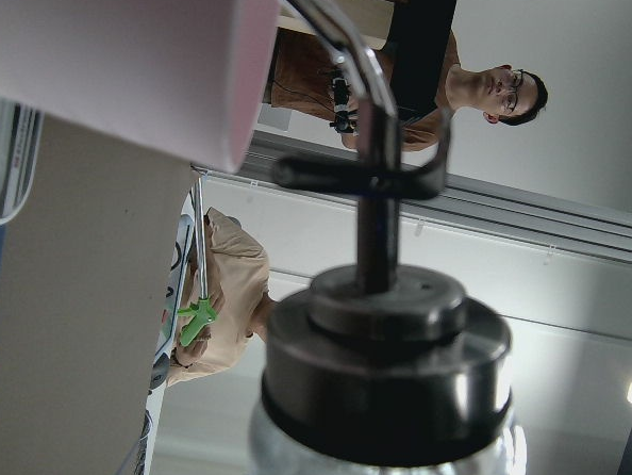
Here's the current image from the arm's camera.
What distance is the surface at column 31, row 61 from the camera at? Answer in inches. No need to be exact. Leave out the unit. 3
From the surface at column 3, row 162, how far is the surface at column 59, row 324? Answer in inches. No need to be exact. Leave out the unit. 7
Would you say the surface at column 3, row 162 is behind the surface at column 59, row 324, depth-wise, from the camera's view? No
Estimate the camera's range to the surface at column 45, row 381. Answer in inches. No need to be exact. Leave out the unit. 13
